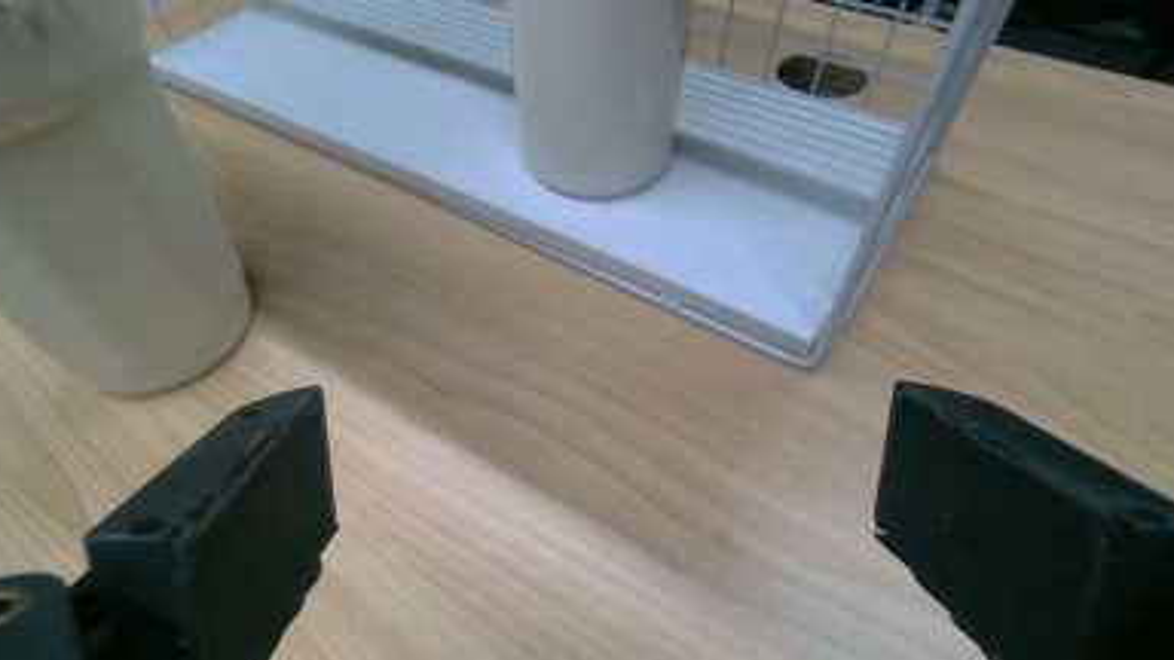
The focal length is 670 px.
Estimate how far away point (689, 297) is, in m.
0.248
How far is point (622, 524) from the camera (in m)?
0.207
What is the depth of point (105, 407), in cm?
23.8
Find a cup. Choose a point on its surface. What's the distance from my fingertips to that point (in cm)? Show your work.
Where the fingertips would meet: pixel (601, 405), depth ≈ 11.2 cm
Cup: pixel (597, 50), depth ≈ 22.5 cm
Ahead = object depth - fingertip depth = 22.5 - 11.2 = 11.3 cm
Right of the fingertips ≈ 0.8 cm
Down from the fingertips ≈ -11.4 cm
Straight-line distance = √(ahead² + right² + down²) = √(11.3² + 0.8² + (-11.4)²) = 16.1 cm
